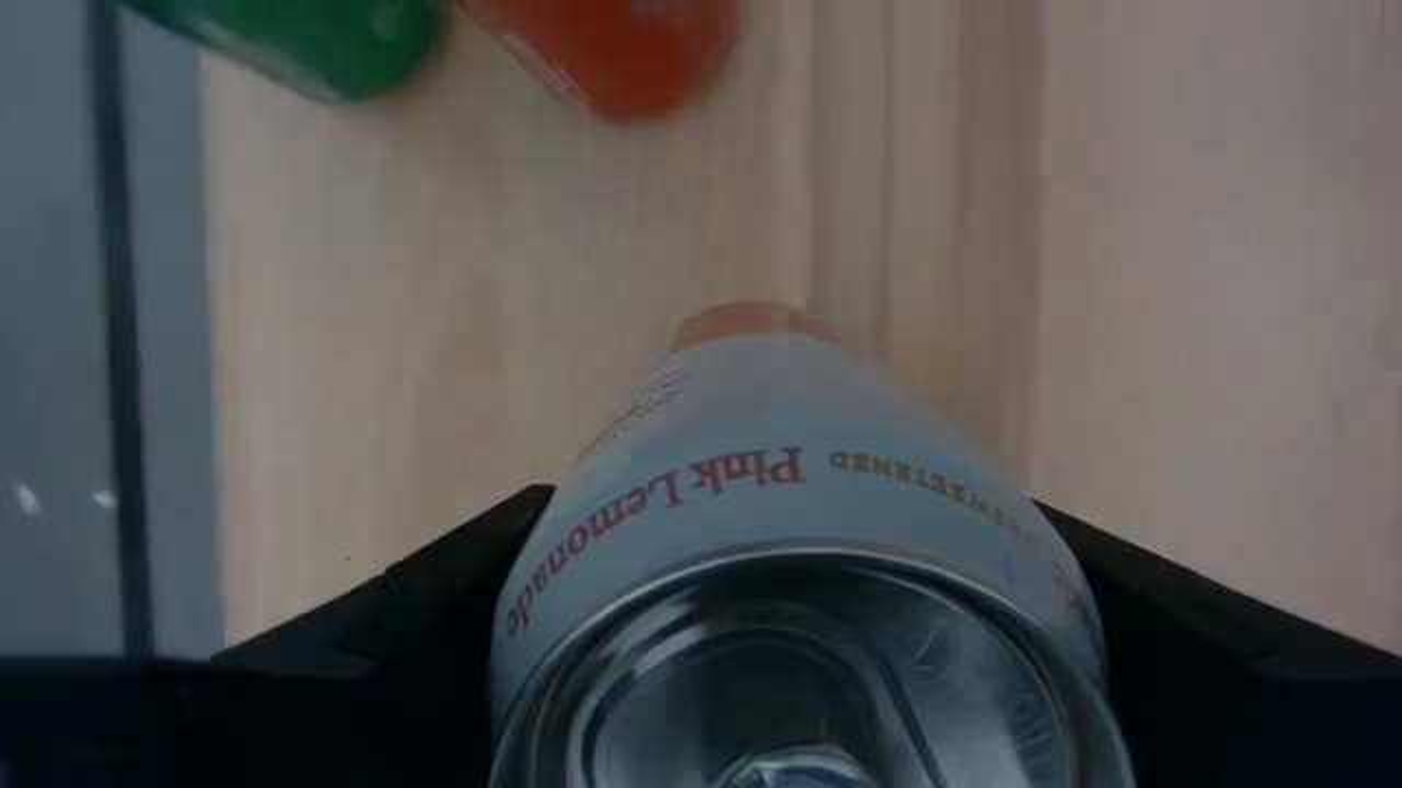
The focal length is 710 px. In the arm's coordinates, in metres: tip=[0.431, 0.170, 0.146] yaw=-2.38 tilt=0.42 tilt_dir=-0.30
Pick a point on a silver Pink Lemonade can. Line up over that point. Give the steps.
Silver Pink Lemonade can: pixel (800, 620)
Spot straight below the gripper: (771, 524)
Error right in the picture: about 0.009 m
Error up in the picture: about 0.000 m
Picture right, in the arm's axes = (cos(yaw), sin(yaw)) = (cos(-2.38), sin(-2.38)) = (-0.724, -0.690)
Picture up, in the arm's axes = (-sin(yaw), cos(yaw)) = (0.690, -0.724)
Move = error right * picture right + error up * picture up = 0.009 * (-0.724, -0.690) + 0.000 * (0.690, -0.724) = (-0.007, -0.006) m
Target = tip + move = (0.431, 0.170) + (-0.007, -0.006) = (0.424, 0.164) m
Distance to move = sqrt((-0.007)^2 + (-0.006)^2) = 0.009 m
Already lined up (within 0.02 m)? 0.009 < 0.02, so yes
